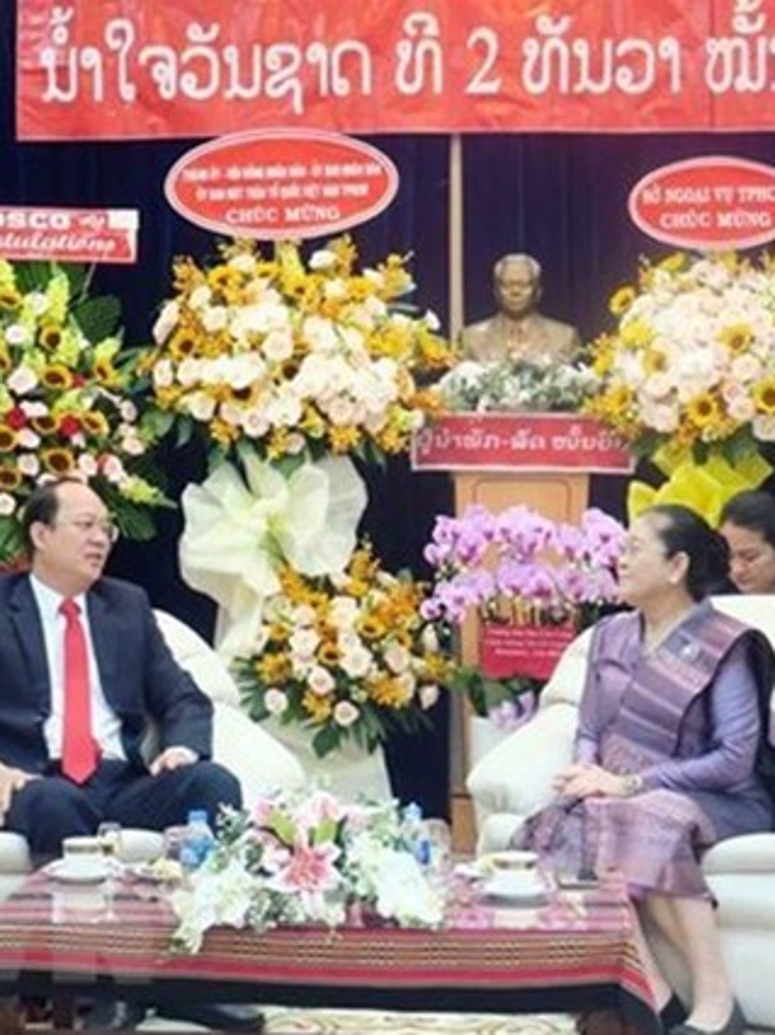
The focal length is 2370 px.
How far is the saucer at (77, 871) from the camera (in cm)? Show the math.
Endpoints: (40, 871), (114, 871)
Real size ≈ 12.0 cm
Size in pixels = 114 − 40 = 74 px
Distance = focal length × real size ÷ size in pixels = 2370 × 12.0 ÷ 74 = 384.3 cm
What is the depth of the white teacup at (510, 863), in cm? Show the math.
Endpoints: (489, 862), (538, 860)
Real size ≈ 7.7 cm
Size in pixels = √((538 − 489)² + (862 − 860)²) = 49 px
Distance = focal length × real size ÷ size in pixels = 2370 × 7.7 ÷ 49 = 372.4 cm
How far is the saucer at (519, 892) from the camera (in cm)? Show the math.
Endpoints: (481, 892), (549, 893)
Real size ≈ 10.4 cm
Size in pixels = √((549 − 481)² + (893 − 892)²) = 68 px
Distance = focal length × real size ÷ size in pixels = 2370 × 10.4 ÷ 68 = 362.5 cm
